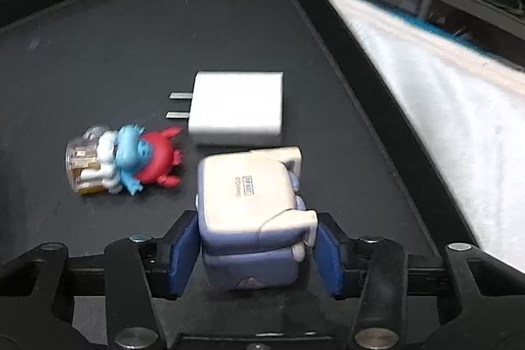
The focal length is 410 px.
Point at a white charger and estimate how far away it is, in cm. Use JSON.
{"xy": [235, 107], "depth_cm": 20.0}
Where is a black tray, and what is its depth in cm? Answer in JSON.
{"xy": [95, 40], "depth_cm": 25.3}
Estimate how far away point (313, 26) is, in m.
0.250
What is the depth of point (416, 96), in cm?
21.5
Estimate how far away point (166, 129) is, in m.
0.216
